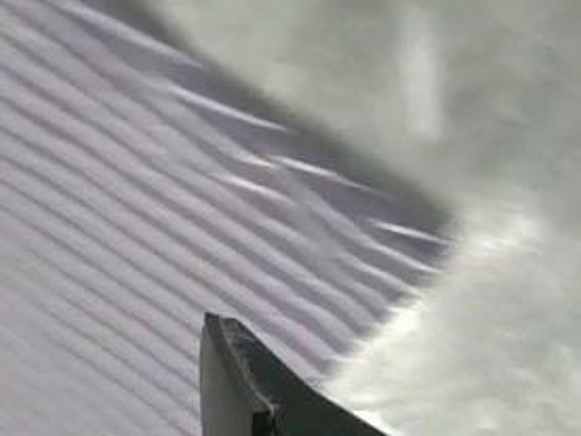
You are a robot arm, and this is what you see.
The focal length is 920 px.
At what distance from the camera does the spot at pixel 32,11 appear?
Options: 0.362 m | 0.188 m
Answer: 0.188 m
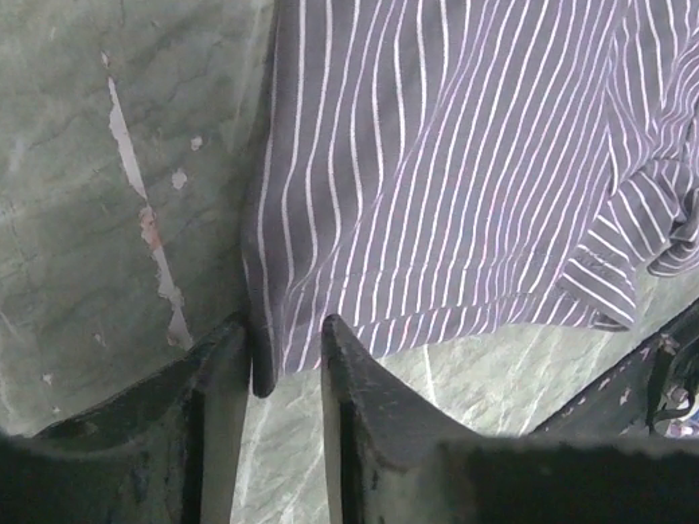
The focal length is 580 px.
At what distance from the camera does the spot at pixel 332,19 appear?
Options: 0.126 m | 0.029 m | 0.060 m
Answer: 0.126 m
